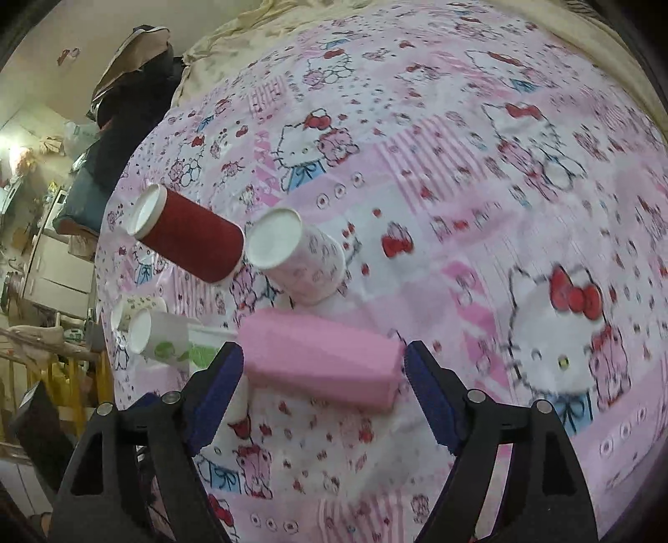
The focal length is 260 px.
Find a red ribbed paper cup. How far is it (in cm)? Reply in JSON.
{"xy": [182, 230], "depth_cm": 22.0}
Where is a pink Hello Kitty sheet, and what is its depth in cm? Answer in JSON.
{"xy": [488, 181], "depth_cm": 17.7}
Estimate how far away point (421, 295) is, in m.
0.189
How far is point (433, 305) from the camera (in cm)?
18.2
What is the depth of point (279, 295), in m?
0.255
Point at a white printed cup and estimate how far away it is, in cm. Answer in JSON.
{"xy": [291, 251], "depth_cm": 17.7}
